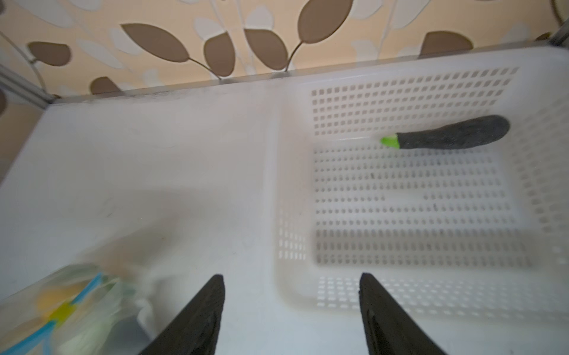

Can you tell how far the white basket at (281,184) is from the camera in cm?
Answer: Approximately 23.3 cm.
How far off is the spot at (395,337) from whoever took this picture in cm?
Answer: Approximately 6.4 cm.
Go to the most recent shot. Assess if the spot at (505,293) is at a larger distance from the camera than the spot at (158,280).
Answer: No.
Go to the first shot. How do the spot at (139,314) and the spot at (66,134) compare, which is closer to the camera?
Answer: The spot at (139,314).
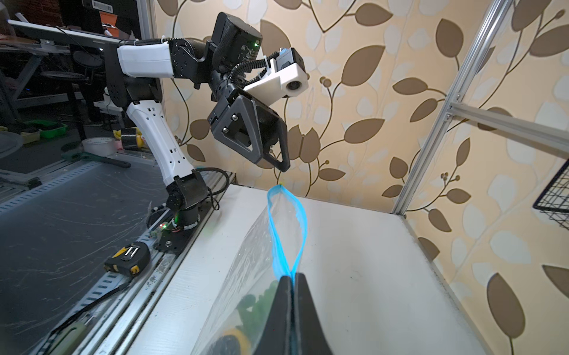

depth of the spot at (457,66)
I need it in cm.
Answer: Approximately 65.1 cm.
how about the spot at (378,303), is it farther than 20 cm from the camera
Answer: Yes.
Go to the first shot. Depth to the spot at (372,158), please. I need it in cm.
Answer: Approximately 31.9 cm.
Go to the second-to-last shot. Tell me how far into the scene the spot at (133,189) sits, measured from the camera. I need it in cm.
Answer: Approximately 37.6 cm.
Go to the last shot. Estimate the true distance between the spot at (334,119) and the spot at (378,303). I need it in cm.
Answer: Approximately 55.1 cm.
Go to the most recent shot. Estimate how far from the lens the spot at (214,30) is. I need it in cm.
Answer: Approximately 30.8 cm.
